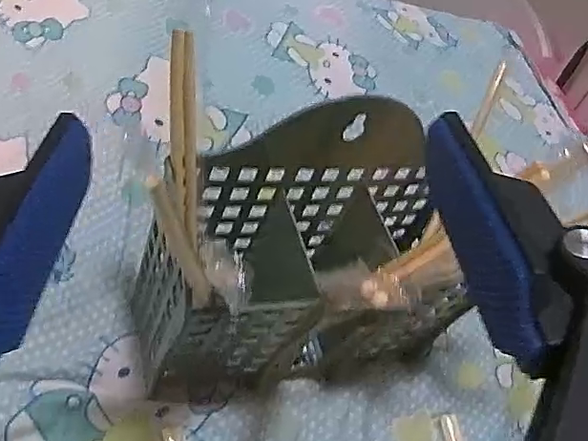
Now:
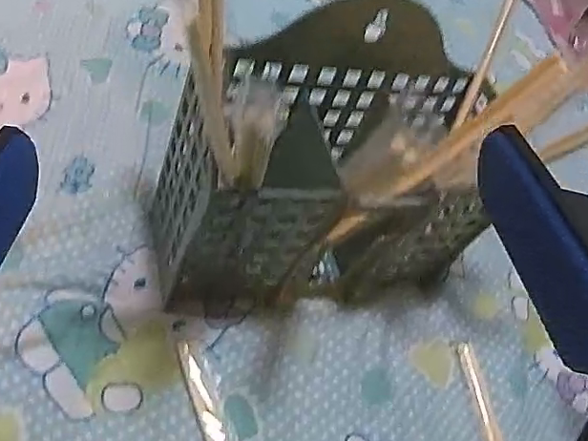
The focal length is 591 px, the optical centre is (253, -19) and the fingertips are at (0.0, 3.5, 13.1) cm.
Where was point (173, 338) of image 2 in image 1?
[157, 425]
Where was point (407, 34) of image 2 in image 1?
[385, 130]
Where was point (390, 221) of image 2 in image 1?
[370, 316]
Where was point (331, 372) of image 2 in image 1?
out of view
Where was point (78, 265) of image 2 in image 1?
[62, 356]
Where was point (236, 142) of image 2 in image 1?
[207, 265]
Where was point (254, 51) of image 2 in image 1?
[229, 157]
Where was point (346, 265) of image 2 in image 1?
[328, 348]
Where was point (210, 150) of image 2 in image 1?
[183, 274]
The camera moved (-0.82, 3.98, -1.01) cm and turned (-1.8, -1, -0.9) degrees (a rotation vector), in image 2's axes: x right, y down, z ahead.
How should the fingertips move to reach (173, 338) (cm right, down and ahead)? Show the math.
Match in image 1: (157, 425)
Lens distortion: too large to triangulate
Depth by eye ≈ 25.2 cm
Right of the camera ≈ -4.0 cm
Down from the camera ≈ 17.7 cm
From the fingertips = (right, down, depth) - fingertips = (-4.0, 17.7, 25.2) - (0.0, 3.5, 13.1) = (-4.0, 14.2, 12.1) cm
If I closed now, would that point be between the fingertips? no
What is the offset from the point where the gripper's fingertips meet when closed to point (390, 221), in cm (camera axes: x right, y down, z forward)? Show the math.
Match in image 1: (370, 316)
Lens distortion: too large to triangulate
Depth by eye ≈ 26.8 cm
Right of the camera ≈ 6.7 cm
Down from the camera ≈ 11.8 cm
From the fingertips = (right, down, depth) - fingertips = (6.7, 11.8, 26.8) - (0.0, 3.5, 13.1) = (6.7, 8.3, 13.7) cm
If I closed now, would that point be between the fingertips? no
